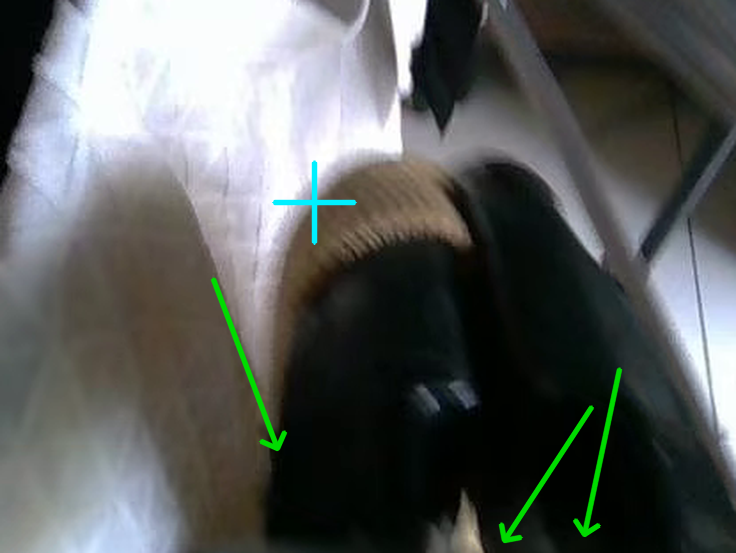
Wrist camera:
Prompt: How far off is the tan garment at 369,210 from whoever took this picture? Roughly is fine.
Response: 3 inches

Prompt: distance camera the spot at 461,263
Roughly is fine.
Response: 3 inches

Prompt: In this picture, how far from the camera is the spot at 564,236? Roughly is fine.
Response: 3 inches

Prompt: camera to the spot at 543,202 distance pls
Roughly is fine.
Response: 3 inches

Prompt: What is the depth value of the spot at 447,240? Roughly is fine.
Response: 3 inches

